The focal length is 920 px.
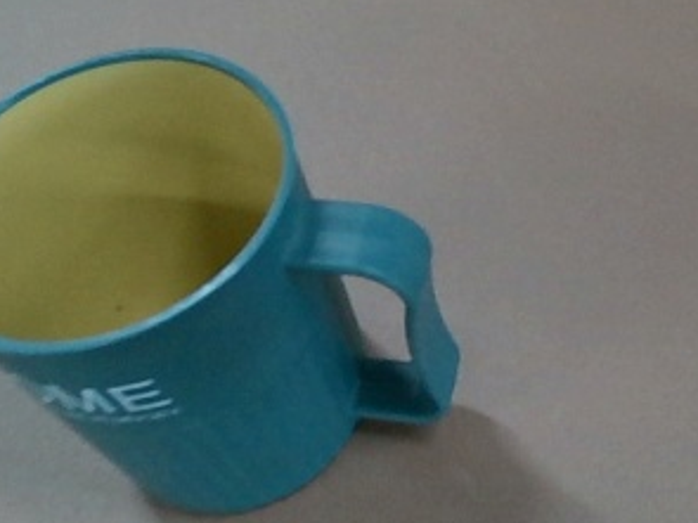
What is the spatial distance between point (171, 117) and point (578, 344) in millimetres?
128

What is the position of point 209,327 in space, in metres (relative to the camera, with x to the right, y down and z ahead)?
(-0.026, 0.013, 0.187)

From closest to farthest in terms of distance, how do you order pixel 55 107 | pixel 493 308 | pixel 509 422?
pixel 55 107 → pixel 509 422 → pixel 493 308

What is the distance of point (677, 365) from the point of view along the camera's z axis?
25.0 cm

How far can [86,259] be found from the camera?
0.844ft

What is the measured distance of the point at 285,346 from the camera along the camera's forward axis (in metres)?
0.207

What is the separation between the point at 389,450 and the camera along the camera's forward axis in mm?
257

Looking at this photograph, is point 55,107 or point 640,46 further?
point 640,46

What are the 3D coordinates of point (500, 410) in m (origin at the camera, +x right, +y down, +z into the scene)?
(0.043, 0.042, 0.255)

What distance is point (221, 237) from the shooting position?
268 millimetres

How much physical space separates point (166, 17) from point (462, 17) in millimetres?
124

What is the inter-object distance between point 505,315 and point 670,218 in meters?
0.062

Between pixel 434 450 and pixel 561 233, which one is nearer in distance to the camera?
pixel 434 450

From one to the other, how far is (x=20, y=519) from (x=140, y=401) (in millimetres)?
97

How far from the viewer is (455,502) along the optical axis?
0.243 m

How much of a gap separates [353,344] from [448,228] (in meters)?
0.066

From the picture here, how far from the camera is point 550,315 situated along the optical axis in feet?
0.882

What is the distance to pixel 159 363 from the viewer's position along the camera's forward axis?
0.619 ft

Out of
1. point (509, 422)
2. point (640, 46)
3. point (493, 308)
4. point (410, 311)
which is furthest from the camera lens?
point (640, 46)

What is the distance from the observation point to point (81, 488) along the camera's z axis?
0.274 metres

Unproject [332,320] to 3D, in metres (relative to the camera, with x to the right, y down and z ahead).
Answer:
(-0.003, 0.014, 0.225)

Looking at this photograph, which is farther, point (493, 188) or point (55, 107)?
point (493, 188)

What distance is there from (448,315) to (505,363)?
2.4 cm
